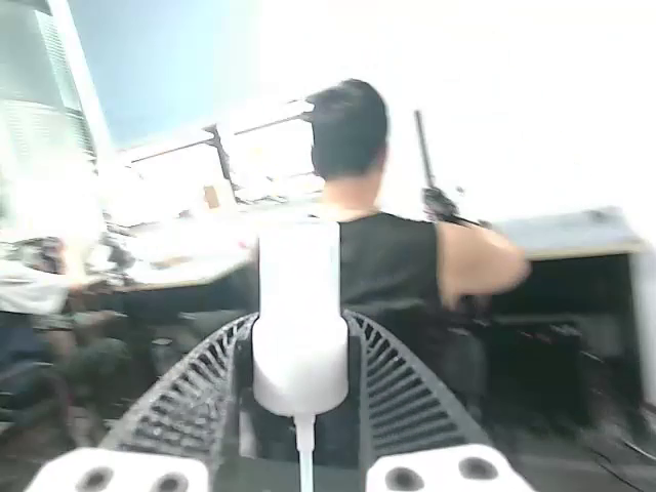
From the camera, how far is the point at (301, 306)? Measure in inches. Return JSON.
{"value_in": 4.8}
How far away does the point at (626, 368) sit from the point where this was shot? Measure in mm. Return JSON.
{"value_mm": 1816}
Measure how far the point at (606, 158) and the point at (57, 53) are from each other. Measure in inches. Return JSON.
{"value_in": 132.7}
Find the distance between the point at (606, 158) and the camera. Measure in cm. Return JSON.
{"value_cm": 179.5}
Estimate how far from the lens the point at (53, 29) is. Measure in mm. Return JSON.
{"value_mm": 3191}
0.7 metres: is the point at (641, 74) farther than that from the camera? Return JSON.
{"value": true}
